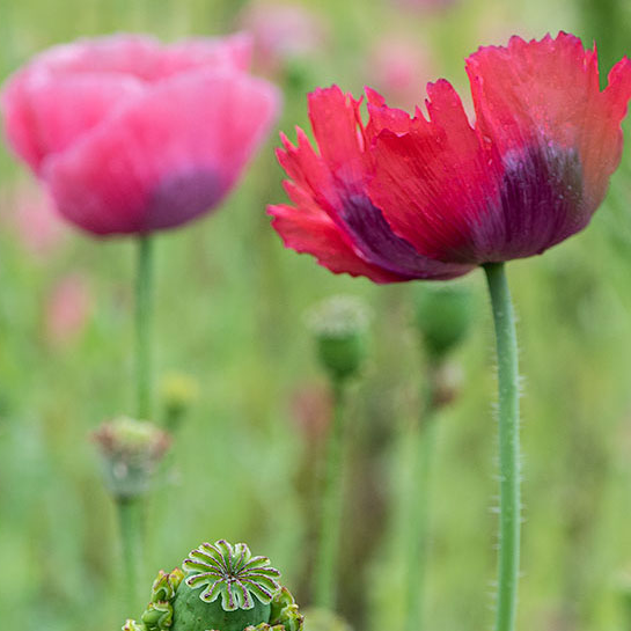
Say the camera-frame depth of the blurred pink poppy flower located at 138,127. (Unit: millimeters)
634 millimeters
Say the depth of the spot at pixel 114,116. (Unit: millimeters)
624 millimeters
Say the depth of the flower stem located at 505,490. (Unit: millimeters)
427 millimeters
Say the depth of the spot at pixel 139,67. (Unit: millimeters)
709 millimeters
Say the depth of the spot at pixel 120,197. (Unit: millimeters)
635 millimeters
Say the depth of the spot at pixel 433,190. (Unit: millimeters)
433 millimeters
